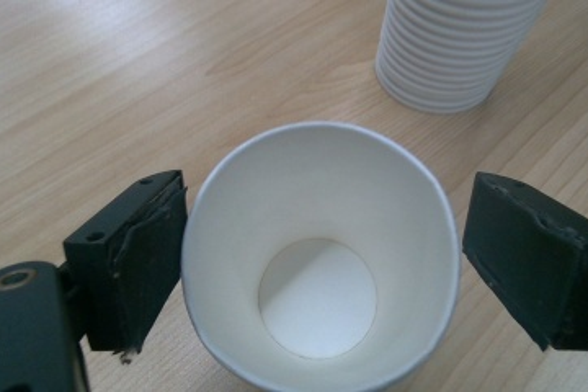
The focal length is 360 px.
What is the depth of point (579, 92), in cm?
20.9
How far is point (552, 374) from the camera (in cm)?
14.4
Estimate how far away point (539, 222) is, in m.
0.075
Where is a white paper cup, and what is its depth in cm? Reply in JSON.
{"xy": [320, 245], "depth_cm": 17.0}
